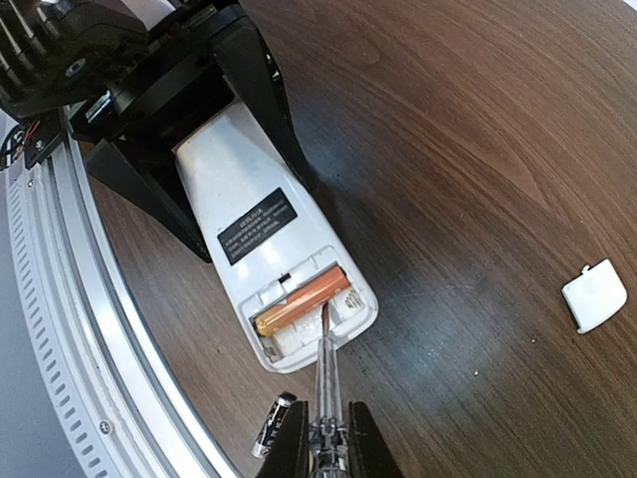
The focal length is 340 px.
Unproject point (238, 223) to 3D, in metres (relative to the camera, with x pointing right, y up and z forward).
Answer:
(-0.037, 0.006, 0.144)

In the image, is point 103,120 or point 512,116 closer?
point 103,120

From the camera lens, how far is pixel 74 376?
0.664 ft

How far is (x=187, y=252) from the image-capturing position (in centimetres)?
22.5

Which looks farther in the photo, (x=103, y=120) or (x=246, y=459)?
(x=246, y=459)

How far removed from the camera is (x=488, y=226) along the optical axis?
0.661ft

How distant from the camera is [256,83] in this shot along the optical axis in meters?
0.125

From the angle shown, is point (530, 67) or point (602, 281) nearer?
point (602, 281)

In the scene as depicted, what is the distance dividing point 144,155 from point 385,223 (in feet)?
0.480

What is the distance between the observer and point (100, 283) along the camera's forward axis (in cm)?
22.7

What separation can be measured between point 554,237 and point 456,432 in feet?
0.464

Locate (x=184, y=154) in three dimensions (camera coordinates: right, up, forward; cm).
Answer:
(-7.3, 4.3, 16.3)

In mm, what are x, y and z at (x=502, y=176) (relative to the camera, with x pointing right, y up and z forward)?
(125, 42, 211)

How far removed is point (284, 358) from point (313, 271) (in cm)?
3.7

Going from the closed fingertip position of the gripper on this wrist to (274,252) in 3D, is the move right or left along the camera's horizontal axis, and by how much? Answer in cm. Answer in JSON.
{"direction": "left", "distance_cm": 2.2}

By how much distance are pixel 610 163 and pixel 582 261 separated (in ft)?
0.318

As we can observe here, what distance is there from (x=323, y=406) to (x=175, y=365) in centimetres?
15.1

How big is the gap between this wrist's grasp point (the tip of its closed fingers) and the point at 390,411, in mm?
101

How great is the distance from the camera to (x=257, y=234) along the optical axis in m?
0.140

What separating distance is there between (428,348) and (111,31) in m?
0.204

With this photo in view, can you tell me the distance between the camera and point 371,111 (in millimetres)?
242

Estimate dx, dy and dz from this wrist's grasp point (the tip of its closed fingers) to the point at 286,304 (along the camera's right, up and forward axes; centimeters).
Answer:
(-1.6, 2.8, 4.1)

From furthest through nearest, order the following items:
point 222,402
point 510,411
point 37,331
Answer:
point 37,331 → point 222,402 → point 510,411

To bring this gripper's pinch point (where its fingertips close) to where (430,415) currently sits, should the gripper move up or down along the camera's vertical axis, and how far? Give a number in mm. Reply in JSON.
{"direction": "down", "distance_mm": 49}

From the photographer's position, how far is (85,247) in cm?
24.1

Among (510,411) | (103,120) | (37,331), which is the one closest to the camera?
(103,120)

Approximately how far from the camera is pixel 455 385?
0.570ft
